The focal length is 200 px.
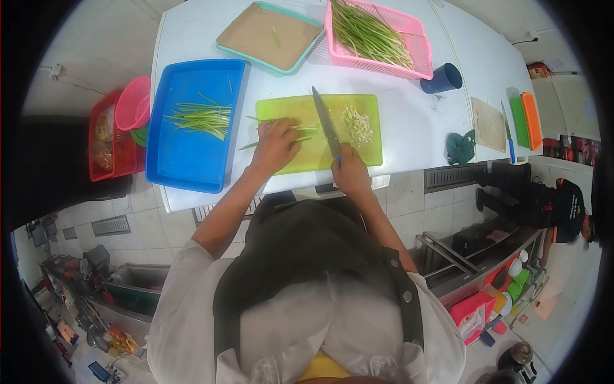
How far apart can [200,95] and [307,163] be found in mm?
374

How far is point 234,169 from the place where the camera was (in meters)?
0.51

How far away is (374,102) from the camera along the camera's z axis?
481 millimetres

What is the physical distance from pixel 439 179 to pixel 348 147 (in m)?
1.66

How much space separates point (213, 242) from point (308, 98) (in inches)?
16.65

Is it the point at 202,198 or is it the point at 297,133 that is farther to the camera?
the point at 202,198

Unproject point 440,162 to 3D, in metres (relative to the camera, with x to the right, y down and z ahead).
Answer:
(0.453, -0.124, 0.553)

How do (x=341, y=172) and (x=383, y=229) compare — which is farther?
(x=341, y=172)

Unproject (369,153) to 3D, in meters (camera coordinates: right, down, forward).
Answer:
(0.169, -0.123, 0.511)

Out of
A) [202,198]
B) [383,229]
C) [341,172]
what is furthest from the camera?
[202,198]

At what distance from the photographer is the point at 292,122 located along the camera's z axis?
443 millimetres

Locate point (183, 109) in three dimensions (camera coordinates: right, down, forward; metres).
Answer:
(-0.364, -0.259, 0.446)

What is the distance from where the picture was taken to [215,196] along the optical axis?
0.50 meters

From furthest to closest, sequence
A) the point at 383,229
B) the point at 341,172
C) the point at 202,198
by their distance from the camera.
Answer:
the point at 202,198 → the point at 341,172 → the point at 383,229

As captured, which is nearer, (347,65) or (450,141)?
(347,65)

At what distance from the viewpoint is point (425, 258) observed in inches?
60.30

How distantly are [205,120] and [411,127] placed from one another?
1.972 feet

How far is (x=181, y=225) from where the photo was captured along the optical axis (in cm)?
158.7

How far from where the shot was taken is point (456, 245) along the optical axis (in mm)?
1663

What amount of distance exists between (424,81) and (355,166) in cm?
41.0

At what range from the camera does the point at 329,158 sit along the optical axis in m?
0.51

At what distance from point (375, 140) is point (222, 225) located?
443mm

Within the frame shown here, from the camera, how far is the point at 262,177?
16.57 inches
